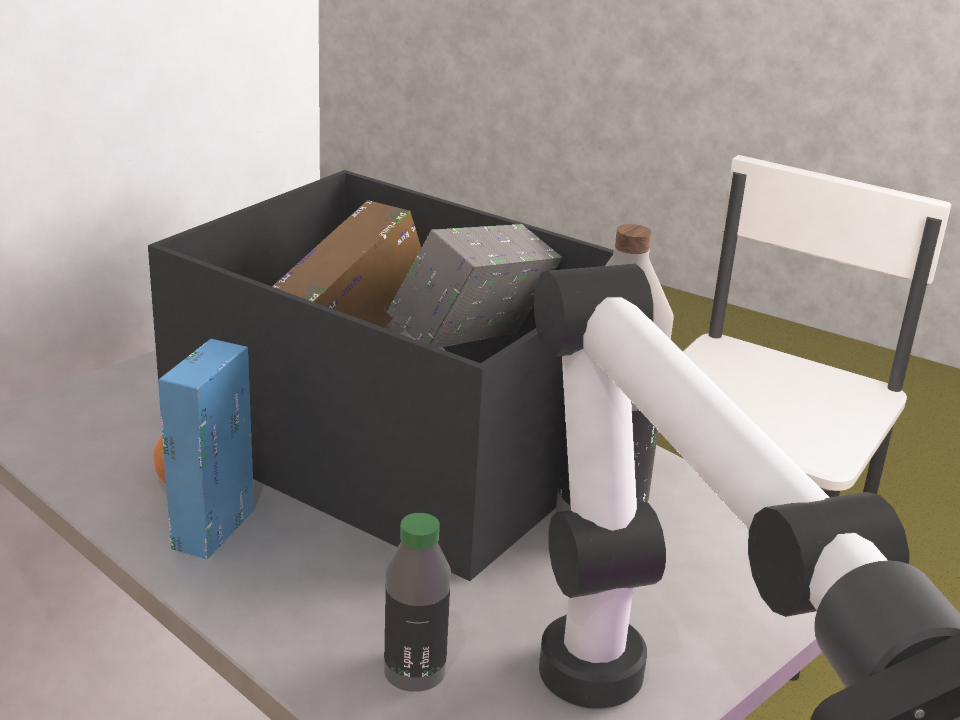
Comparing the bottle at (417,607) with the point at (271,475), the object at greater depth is the point at (271,475).
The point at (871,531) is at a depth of 0.75 m.
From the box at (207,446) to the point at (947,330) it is 2.92 m.
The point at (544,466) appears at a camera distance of 1.21 m.
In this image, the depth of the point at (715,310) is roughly 2.62 m.
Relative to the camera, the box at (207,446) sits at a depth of 1.11 m.
